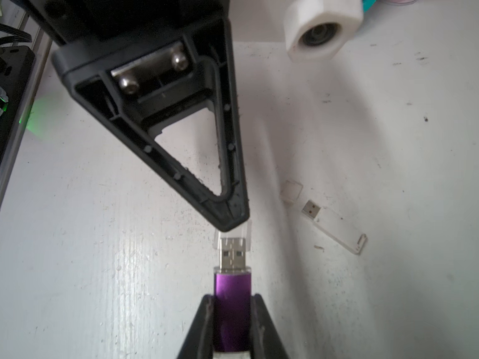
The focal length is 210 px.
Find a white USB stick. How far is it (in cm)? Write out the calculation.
Location: (330, 223)
Edge pixels: (327, 235), (341, 217)
Size in pixels = sqrt((341 - 327)^2 + (235 - 217)^2) = 23 px
Real size ≈ 2.0 cm
Distance = focal length * real size / size in pixels = 210 * 2.0 / 23 = 18.3 cm
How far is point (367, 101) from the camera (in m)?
0.245
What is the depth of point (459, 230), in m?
0.188
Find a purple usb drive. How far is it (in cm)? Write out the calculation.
Location: (232, 272)
Edge pixels: (214, 295), (250, 295)
Size in pixels = 250 - 214 = 36 px
Real size ≈ 1.6 cm
Distance = focal length * real size / size in pixels = 210 * 1.6 / 36 = 9.3 cm
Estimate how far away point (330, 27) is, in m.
0.107
